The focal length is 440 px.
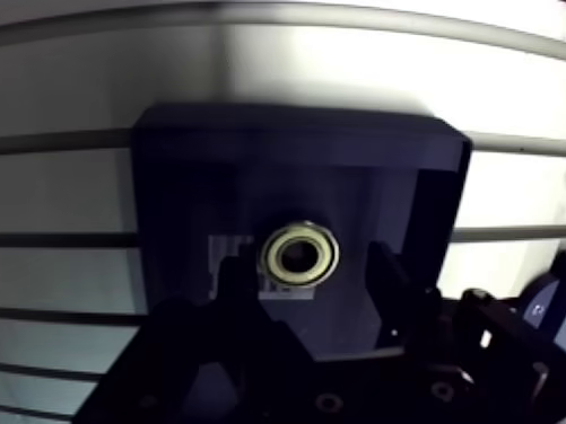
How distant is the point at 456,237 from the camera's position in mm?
215

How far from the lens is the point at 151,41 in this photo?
0.502ft

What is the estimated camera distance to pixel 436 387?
0.085 metres

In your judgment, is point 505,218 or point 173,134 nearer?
point 173,134

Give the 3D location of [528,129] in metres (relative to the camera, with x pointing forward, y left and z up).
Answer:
(0.186, -0.121, 0.040)

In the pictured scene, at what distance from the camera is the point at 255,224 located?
188 millimetres

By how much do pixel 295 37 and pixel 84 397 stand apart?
24.7 cm

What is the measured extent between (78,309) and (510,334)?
7.91 inches

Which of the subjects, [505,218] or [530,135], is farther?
[505,218]

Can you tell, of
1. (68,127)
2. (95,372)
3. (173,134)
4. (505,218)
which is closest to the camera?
(173,134)

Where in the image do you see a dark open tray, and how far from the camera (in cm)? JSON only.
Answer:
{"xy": [303, 123], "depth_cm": 15.2}

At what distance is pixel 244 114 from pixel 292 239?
0.181ft

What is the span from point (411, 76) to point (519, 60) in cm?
5.7

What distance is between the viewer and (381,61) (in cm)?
16.6

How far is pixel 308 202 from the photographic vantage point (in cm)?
18.6

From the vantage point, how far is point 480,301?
130 mm

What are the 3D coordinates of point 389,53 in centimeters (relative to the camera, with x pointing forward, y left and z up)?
(16.5, -4.4, 6.4)

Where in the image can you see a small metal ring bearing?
(299, 254)

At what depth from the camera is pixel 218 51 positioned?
0.519 feet
